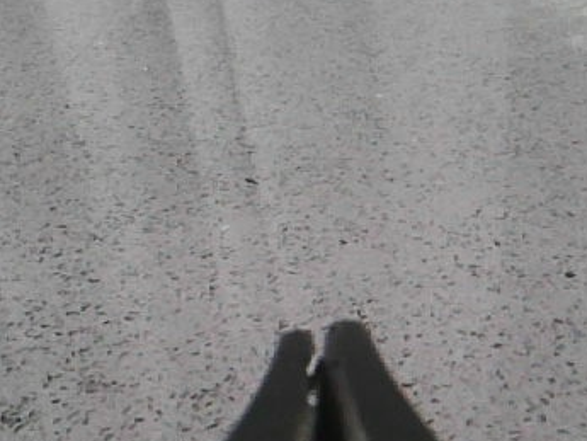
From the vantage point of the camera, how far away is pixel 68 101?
1.336 feet

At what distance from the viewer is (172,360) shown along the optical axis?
0.797 feet

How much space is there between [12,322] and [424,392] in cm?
12.6

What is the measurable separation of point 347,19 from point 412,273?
26.0 centimetres

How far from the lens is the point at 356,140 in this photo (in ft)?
1.165

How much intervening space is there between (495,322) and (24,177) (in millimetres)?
198

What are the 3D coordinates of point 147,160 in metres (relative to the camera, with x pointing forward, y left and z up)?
(0.348, 0.061, 0.025)

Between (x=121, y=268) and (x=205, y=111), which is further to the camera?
(x=205, y=111)

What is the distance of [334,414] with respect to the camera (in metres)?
0.092

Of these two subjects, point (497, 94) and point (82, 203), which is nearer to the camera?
point (82, 203)

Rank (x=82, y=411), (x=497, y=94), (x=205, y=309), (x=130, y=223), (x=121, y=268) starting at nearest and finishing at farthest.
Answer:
(x=82, y=411)
(x=205, y=309)
(x=121, y=268)
(x=130, y=223)
(x=497, y=94)

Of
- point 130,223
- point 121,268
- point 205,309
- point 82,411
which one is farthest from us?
point 130,223

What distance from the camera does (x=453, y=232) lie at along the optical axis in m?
0.291

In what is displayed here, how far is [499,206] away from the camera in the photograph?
0.303 metres

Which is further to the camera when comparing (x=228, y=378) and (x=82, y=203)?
(x=82, y=203)

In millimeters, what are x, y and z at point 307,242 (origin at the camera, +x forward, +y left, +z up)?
(290, -5, -8)

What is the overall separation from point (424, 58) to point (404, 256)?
0.184 meters

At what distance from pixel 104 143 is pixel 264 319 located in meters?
0.145

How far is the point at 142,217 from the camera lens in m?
0.311

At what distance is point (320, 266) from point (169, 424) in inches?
3.08

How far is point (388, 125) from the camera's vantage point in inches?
14.43

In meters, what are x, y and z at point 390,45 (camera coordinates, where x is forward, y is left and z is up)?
(0.453, -0.053, 0.096)

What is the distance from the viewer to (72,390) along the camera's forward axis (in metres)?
0.235
